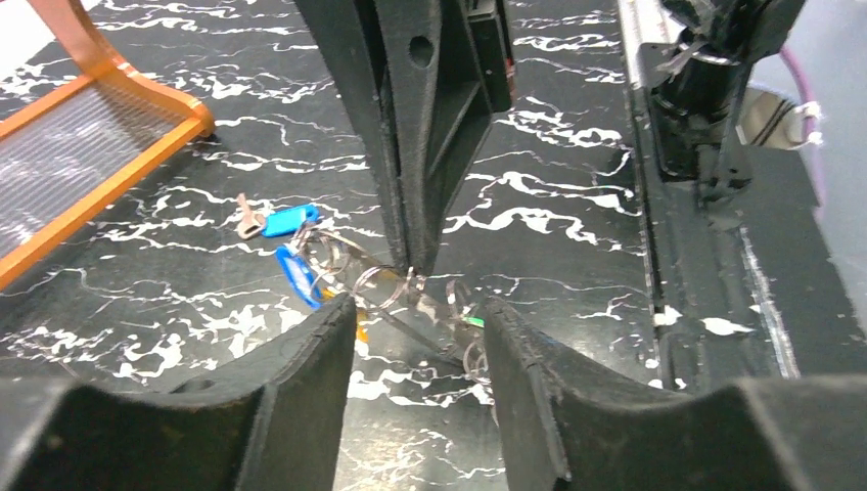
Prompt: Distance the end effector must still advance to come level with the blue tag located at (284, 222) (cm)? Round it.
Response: 16

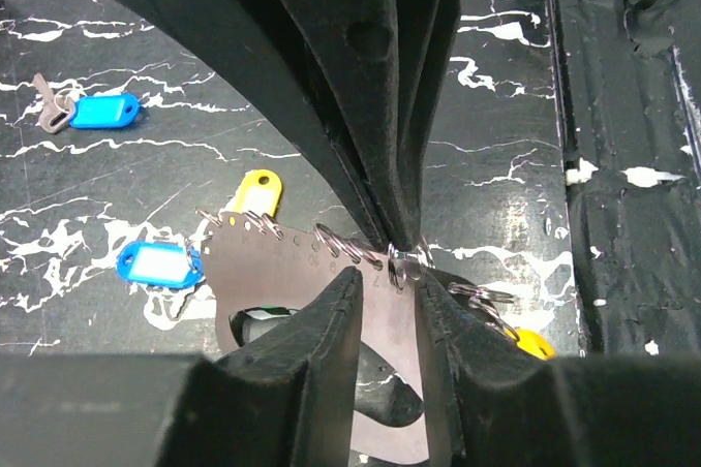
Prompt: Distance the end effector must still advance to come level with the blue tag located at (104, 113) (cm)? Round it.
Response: 14

